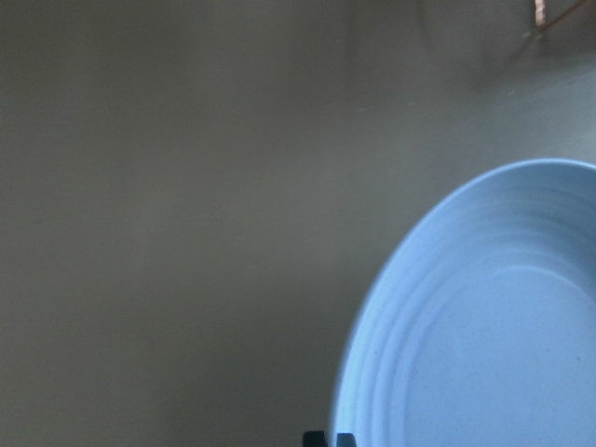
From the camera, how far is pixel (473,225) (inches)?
8 inches
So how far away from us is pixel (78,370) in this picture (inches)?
8 inches
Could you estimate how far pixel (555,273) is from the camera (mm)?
206 millimeters
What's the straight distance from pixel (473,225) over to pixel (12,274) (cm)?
22 centimeters
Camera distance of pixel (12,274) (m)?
0.21 meters
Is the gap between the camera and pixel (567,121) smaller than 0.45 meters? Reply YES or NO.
YES
